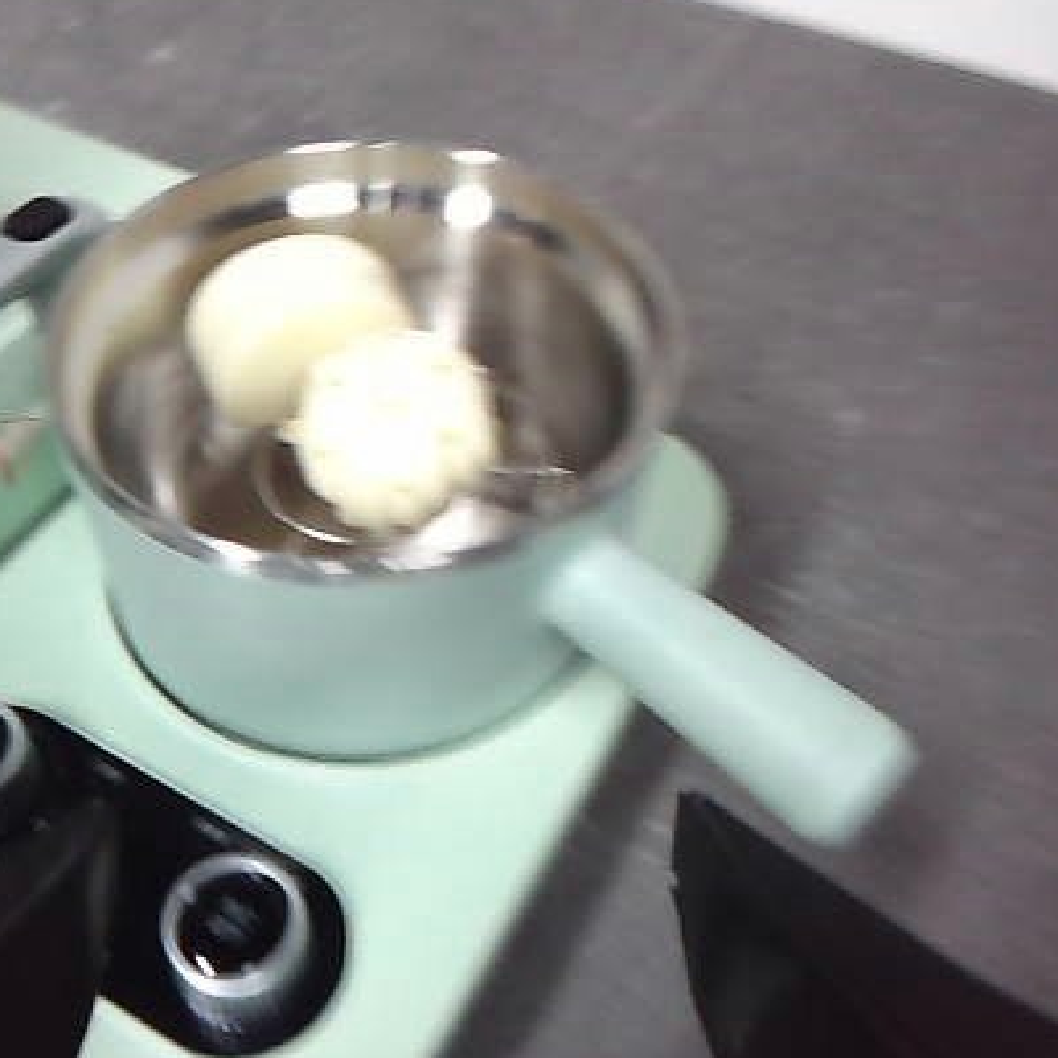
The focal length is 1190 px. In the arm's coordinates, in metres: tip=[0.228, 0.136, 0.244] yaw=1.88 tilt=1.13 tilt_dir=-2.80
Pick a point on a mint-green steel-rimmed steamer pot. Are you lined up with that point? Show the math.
Mint-green steel-rimmed steamer pot: pixel (368, 625)
Going straight down, the gripper lands: below the image
Offset right in the image ≈ -0.011 m
Offset up in the image ≈ 0.109 m
Image right, in the arm's axes = (cos(yaw), sin(yaw)) = (cos(1.88), sin(1.88)) = (-0.304, 0.953)
Image up, in the arm's axes = (-sin(yaw), cos(yaw)) = (-0.953, -0.304)
Move = offset right · image right + offset up · image up = -0.011 · (-0.304, 0.953) + 0.109 · (-0.953, -0.304) = (-0.101, -0.044) m
Goal = tip + move = (0.228, 0.136) + (-0.101, -0.044) = (0.127, 0.092) m
Distance to move = √((-0.101)² + (-0.044)²) = 0.110 m
Lined up (within 0.02 m)? 0.110 ≥ 0.02, so no
